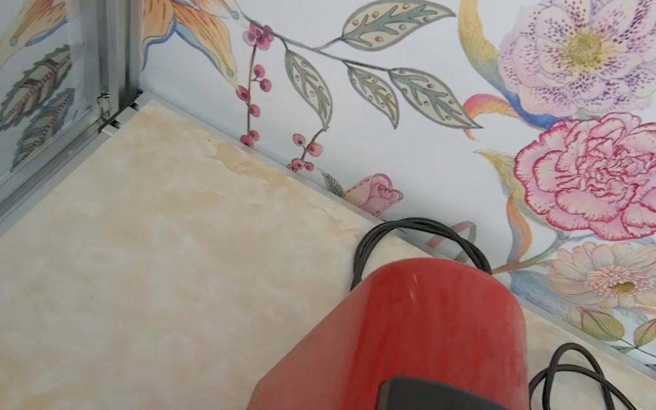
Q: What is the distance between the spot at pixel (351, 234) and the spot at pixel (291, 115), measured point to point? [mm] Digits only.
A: 123
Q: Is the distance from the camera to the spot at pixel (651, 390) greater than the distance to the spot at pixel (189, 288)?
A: yes
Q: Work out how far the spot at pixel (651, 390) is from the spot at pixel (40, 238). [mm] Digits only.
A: 608
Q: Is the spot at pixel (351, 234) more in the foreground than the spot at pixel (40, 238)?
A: no
